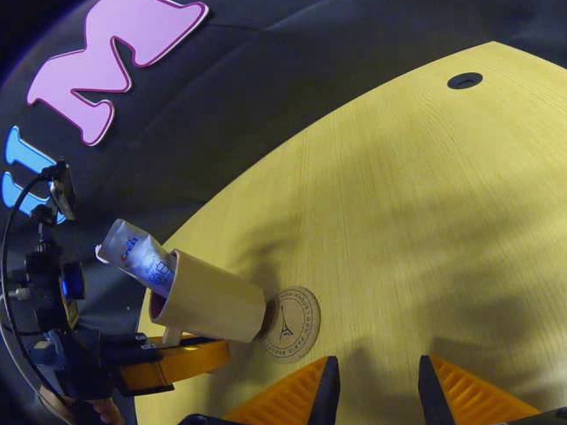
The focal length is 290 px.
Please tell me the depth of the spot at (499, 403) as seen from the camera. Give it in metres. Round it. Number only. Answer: 0.06
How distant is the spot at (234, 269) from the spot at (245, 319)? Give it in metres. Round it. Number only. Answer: 0.17
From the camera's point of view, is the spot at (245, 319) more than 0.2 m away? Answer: yes
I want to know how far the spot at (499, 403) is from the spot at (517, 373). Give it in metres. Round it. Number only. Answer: 0.07
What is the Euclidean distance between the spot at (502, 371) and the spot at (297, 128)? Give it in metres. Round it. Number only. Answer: 0.54
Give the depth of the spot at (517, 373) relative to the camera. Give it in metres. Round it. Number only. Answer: 0.09
